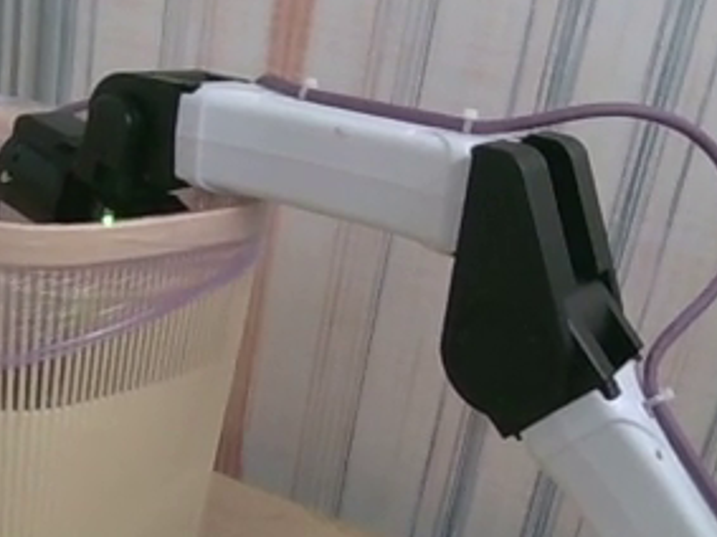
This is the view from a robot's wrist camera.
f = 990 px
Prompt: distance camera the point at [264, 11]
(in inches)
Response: 32.8

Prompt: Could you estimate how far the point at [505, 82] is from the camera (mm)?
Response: 766

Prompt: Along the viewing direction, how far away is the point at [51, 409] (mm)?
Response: 505

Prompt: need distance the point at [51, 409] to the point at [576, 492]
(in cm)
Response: 26.7

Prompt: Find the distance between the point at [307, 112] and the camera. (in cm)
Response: 49.3

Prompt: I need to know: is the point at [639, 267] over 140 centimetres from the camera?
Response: no

